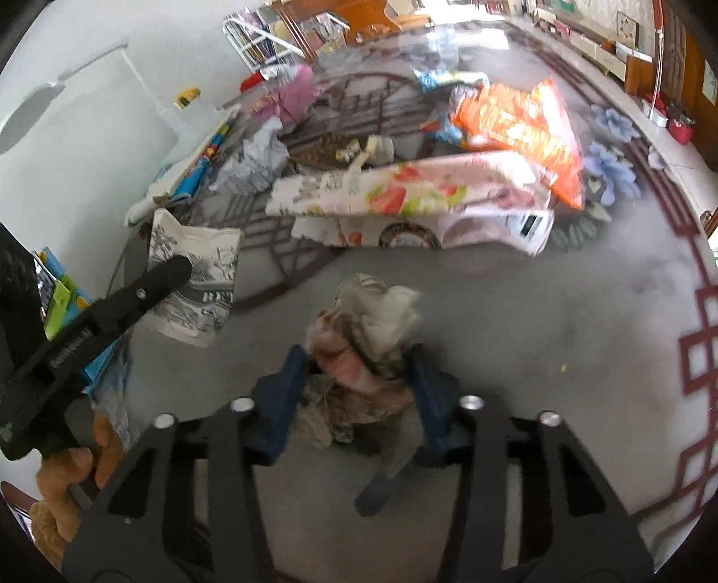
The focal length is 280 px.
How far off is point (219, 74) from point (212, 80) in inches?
2.20

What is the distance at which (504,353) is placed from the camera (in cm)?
12.4

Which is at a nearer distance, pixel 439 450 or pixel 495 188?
pixel 439 450

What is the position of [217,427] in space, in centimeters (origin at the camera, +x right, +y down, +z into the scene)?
(-3.9, 4.1, 6.3)

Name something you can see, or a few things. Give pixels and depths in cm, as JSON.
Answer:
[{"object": "orange snack bag", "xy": [520, 125], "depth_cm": 13.1}, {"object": "torn strawberry-print box", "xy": [404, 197], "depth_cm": 12.8}]

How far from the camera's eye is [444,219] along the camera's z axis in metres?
0.149

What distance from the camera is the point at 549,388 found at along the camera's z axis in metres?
0.106

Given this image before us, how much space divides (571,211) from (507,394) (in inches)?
4.92

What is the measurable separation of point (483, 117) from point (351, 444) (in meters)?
0.207

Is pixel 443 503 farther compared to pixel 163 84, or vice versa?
pixel 163 84

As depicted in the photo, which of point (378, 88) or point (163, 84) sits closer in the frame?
point (378, 88)

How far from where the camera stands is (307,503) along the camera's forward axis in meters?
0.121

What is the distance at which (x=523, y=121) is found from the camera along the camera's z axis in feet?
0.431

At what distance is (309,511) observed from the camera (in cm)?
11.8

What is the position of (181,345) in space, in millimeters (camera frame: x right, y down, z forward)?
(-169, 61, 222)

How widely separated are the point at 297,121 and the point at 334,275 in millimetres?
228

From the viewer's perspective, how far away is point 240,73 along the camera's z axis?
79.9cm

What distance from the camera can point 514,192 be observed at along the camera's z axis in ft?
0.358
